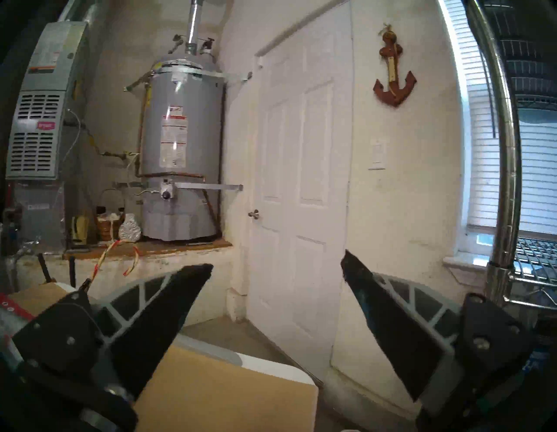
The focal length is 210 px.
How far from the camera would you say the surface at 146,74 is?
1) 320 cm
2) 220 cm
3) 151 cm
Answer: 3
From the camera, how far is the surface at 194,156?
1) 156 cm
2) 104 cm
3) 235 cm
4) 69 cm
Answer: 1
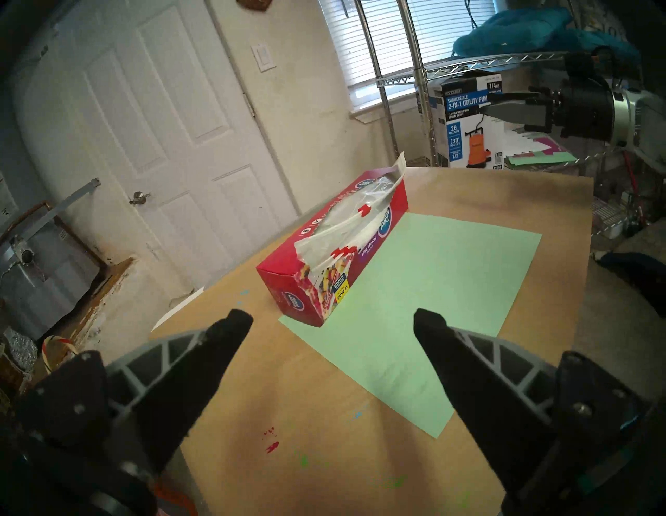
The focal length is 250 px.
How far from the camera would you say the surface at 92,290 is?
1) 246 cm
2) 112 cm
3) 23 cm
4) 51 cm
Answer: 2
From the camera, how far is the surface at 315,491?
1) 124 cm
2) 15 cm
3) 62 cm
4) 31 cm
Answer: 2
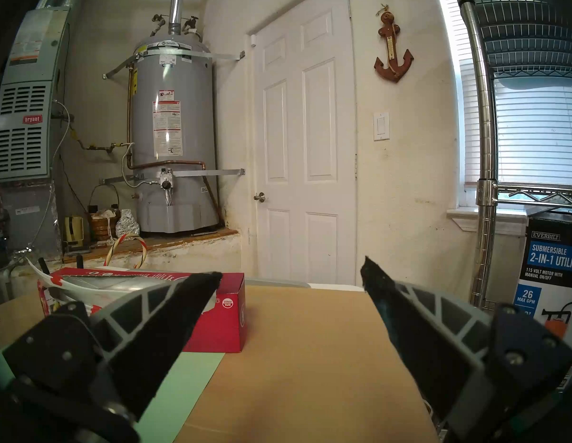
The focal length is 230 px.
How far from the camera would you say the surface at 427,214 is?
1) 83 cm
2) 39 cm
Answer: 1
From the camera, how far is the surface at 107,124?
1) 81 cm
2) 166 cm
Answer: 2
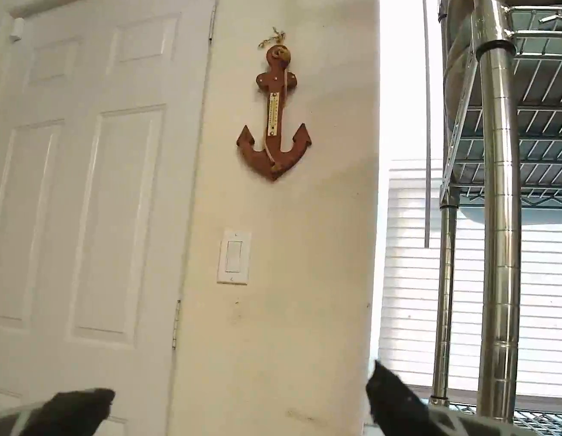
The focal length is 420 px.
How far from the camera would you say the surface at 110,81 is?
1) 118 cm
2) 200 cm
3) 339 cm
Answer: 1
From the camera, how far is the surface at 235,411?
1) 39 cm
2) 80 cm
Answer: 2
